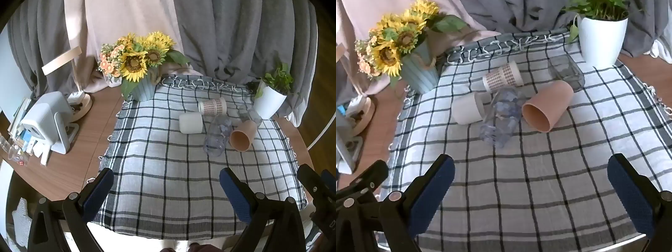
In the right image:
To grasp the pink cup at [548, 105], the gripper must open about 2.7 inches.
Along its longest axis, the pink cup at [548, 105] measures 4.8 inches.
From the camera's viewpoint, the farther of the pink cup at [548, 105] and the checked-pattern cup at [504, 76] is the checked-pattern cup.
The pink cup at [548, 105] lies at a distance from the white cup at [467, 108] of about 7.0 inches.
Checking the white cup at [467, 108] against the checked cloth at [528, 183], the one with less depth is the checked cloth.
